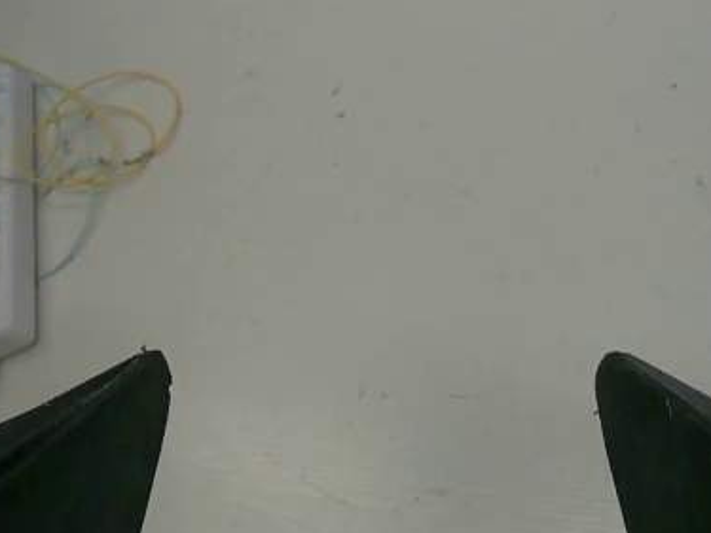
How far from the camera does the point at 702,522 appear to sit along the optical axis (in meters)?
0.098

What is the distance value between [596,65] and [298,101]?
23.5 centimetres

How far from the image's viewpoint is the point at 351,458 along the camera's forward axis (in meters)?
0.459

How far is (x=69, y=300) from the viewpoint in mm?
597

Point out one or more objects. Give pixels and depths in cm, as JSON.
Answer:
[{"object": "strip", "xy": [10, 285], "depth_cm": 58.3}]

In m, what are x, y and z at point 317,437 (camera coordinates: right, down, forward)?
(-0.024, 0.108, 0.473)

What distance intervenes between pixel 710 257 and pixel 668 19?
19.7cm

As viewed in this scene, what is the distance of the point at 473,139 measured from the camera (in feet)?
1.777

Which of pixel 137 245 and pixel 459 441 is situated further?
pixel 137 245

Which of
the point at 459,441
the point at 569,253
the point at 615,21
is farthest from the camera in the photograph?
the point at 615,21

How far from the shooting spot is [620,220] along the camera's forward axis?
0.473 m

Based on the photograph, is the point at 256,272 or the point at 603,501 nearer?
the point at 603,501

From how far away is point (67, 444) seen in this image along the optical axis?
0.336 ft

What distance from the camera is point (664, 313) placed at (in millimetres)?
436

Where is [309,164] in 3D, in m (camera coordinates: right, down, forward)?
(-0.035, -0.079, 0.581)

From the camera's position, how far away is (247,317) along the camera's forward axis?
0.533 m

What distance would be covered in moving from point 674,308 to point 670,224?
5.8 centimetres

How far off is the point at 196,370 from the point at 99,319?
4.06 inches
